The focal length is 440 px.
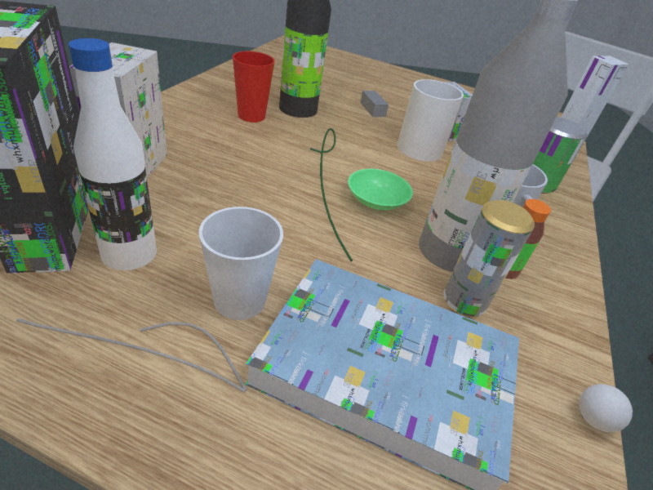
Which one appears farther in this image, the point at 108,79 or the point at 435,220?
the point at 435,220

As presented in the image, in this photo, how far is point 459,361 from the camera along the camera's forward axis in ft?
1.38

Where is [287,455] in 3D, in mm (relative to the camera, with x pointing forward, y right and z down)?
(365, -32, 173)

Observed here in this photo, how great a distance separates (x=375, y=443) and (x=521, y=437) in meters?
0.14

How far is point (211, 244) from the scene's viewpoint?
44.5 cm

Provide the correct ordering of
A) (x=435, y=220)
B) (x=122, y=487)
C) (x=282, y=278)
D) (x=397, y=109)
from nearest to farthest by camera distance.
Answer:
(x=122, y=487)
(x=282, y=278)
(x=435, y=220)
(x=397, y=109)

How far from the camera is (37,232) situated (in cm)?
43.9

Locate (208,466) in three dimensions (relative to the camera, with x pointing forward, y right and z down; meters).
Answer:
(0.350, -0.093, 0.175)

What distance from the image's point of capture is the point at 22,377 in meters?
0.38

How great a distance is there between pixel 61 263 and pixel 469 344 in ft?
1.42

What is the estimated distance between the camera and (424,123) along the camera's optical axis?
745 mm

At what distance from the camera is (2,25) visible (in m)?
0.39

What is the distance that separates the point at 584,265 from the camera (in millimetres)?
623

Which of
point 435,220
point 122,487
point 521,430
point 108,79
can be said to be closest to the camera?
point 122,487

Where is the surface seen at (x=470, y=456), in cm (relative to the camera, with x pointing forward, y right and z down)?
(35.2, 11.4, 16.8)

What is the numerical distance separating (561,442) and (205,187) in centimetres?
52.1

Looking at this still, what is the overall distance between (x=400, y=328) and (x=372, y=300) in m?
0.04

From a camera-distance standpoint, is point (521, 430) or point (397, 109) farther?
point (397, 109)

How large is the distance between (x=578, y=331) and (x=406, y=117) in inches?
17.37

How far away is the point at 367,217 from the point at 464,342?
24.9 cm

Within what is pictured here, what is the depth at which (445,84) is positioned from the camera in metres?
0.78

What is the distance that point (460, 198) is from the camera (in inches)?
20.05

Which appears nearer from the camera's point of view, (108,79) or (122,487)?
(122,487)
